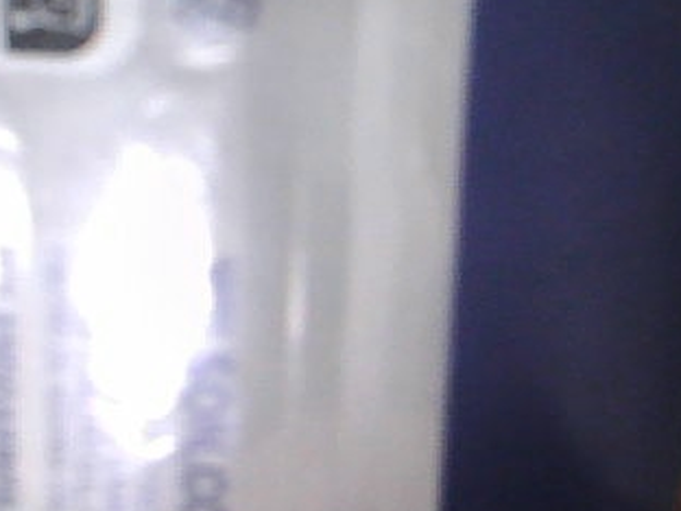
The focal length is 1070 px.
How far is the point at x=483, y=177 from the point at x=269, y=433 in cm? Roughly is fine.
2cm
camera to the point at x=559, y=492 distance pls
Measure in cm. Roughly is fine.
7cm
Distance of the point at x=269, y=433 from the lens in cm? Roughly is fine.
7cm
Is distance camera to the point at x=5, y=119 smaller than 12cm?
yes
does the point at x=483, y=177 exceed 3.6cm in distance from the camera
yes
